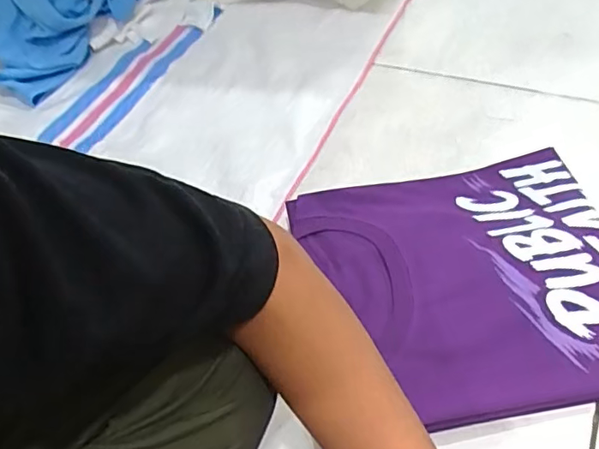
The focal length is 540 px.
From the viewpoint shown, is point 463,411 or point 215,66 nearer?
point 463,411

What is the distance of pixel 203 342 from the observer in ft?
1.083

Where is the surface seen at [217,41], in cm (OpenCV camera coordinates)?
(-14.7, -33.2, 99.9)

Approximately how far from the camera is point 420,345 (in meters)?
0.496

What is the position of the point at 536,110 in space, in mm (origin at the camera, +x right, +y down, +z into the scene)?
(326, -157, 714)

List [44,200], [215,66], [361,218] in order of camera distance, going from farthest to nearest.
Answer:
[215,66] → [361,218] → [44,200]

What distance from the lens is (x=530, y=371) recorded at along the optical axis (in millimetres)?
477

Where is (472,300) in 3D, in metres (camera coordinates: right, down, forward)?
(0.170, 0.075, 0.519)

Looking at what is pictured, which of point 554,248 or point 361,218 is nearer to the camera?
point 554,248

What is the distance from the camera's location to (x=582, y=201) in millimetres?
553

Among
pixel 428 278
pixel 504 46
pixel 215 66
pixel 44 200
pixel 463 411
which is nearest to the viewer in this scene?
pixel 44 200

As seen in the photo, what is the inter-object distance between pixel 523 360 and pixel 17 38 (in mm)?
999

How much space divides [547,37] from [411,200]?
1.520 ft

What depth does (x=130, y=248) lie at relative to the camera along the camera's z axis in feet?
0.901

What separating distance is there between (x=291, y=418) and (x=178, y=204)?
0.972 ft

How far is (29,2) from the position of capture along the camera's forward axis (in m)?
0.988

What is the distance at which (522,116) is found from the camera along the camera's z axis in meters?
0.714

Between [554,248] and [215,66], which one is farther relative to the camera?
[215,66]

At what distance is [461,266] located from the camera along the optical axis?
1.770ft

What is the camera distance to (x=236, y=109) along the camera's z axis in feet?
2.704

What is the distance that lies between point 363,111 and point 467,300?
1.163 ft

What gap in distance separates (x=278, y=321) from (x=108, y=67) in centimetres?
87.4

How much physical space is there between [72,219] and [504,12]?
87.7cm
